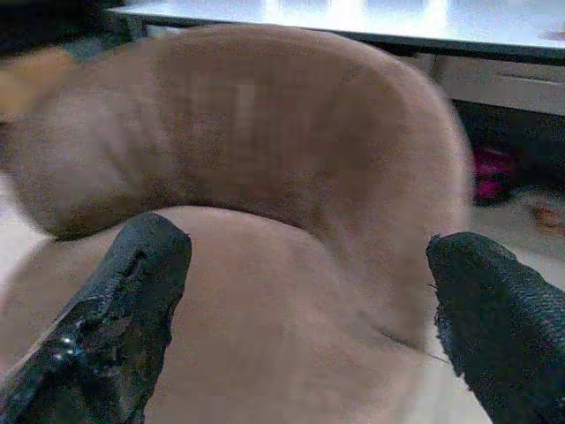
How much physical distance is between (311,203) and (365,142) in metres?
0.175

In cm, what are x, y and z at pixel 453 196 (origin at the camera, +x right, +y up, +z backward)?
(21.2, 1.6, -45.0)

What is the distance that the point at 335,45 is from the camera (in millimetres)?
637

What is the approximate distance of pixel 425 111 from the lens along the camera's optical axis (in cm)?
51.0

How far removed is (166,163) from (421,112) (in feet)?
1.665

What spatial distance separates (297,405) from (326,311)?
14.4 centimetres

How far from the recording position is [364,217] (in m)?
0.534

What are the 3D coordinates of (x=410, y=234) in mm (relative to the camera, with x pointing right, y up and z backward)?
(161, -32, -458)

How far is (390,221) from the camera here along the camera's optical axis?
0.484m

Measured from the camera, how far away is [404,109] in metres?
0.520

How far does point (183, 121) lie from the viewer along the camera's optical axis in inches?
28.68

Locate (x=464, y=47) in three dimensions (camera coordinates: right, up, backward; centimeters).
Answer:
(31.7, 28.3, -62.7)

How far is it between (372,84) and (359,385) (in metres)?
0.442

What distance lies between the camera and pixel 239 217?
76.2cm

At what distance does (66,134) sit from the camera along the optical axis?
676 mm

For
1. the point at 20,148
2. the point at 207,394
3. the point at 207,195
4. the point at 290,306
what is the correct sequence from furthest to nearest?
the point at 207,195 > the point at 20,148 > the point at 290,306 > the point at 207,394

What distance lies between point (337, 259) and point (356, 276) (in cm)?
6.8

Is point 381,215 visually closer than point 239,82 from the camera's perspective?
Yes

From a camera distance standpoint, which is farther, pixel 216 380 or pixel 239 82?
pixel 239 82

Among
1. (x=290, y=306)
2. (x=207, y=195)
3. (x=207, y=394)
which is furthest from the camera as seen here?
(x=207, y=195)

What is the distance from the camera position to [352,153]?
576mm

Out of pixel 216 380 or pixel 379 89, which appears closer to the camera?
pixel 216 380

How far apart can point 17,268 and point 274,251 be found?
49.0 centimetres
